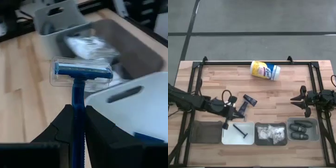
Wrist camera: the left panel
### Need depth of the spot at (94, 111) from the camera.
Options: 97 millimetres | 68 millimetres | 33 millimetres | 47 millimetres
97 millimetres

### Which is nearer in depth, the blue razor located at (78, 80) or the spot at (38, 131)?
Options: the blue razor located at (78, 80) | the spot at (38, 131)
the blue razor located at (78, 80)

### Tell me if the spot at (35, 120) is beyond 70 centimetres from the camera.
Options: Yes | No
No

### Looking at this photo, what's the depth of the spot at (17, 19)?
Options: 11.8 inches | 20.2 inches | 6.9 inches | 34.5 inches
20.2 inches

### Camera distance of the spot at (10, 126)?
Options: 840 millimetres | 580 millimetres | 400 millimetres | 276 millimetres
276 millimetres

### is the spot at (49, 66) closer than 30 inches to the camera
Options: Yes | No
Yes

